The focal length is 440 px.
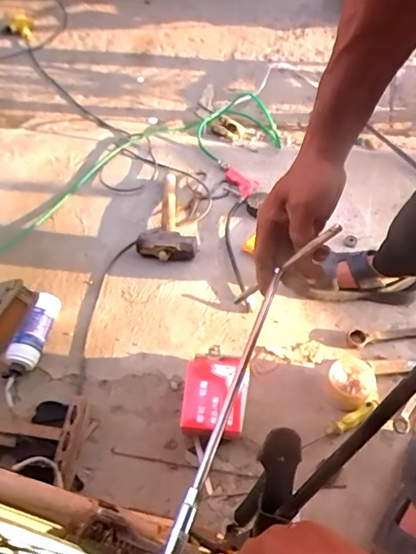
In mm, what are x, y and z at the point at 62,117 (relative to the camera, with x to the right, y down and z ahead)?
(-504, -550, 1524)

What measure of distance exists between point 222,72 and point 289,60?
0.840ft

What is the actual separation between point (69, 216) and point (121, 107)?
536 mm

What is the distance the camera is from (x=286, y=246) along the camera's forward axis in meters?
0.467

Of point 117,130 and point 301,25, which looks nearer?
point 117,130

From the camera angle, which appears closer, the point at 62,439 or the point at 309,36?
the point at 62,439

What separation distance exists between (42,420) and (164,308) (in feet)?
1.109

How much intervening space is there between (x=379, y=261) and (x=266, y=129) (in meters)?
0.714

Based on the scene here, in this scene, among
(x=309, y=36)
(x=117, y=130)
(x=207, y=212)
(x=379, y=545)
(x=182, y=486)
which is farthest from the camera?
(x=309, y=36)

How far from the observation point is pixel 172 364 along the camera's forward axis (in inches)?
36.52

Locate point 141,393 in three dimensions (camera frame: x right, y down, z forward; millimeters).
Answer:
(-135, 236, 891)

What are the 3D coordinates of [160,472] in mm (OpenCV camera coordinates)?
(-89, 362, 816)

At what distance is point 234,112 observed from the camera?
1.478 metres

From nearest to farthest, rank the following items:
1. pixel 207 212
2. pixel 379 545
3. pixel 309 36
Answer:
1. pixel 379 545
2. pixel 207 212
3. pixel 309 36

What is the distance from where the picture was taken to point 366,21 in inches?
15.88

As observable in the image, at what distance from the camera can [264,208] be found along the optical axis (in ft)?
1.502

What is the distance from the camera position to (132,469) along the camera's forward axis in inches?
32.30

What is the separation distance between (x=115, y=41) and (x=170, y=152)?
661 millimetres

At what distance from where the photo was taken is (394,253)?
0.896 meters

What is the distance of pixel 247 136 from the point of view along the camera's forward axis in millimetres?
1448

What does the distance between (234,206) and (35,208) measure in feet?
1.779

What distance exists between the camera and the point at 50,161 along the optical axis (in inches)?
52.49

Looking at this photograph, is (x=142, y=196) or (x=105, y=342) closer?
(x=105, y=342)
